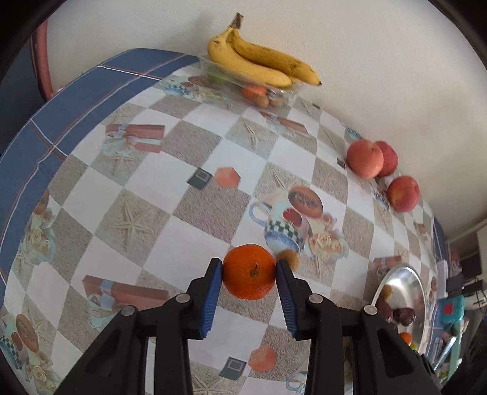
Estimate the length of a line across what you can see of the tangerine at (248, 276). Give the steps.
True size ≈ 3.9 cm
Endpoints: (248, 300), (250, 243)
Apparent size = √((250 − 248)² + (300 − 243)²) = 57 px
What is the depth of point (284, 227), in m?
0.211
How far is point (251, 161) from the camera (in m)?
0.232
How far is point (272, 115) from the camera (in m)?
0.292
